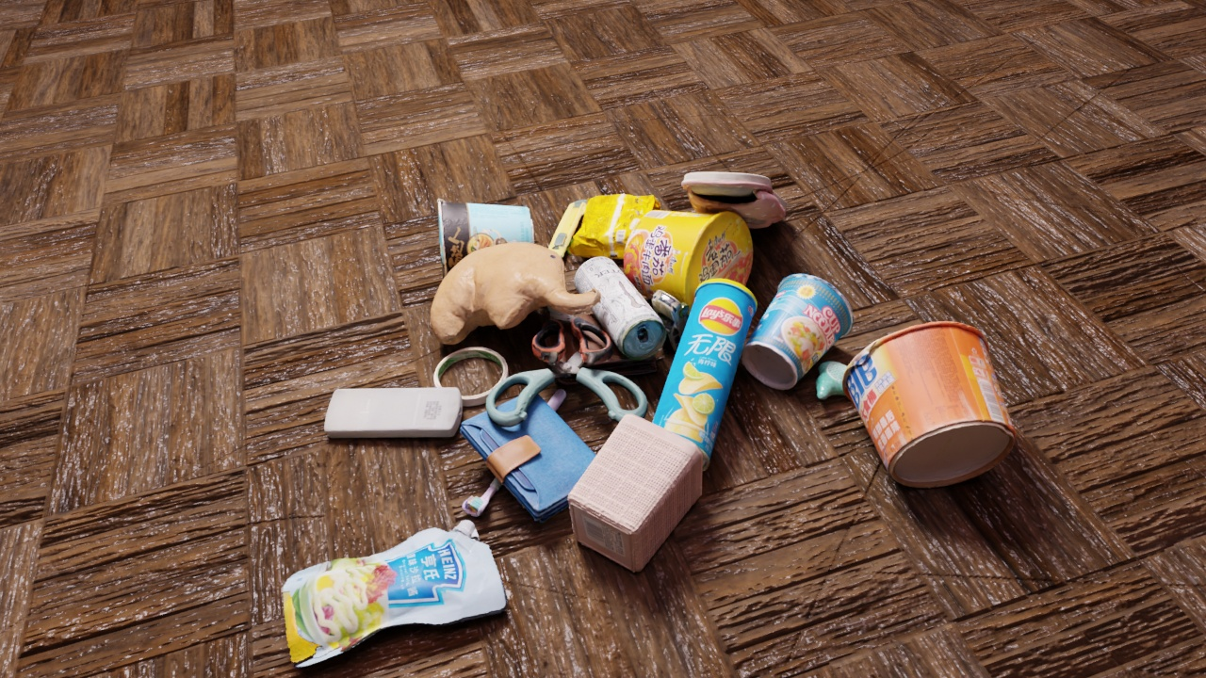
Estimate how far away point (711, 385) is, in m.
0.892
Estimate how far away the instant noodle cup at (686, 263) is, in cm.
105.6
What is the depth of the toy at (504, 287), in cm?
102.2
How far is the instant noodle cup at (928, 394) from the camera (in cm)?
86.0
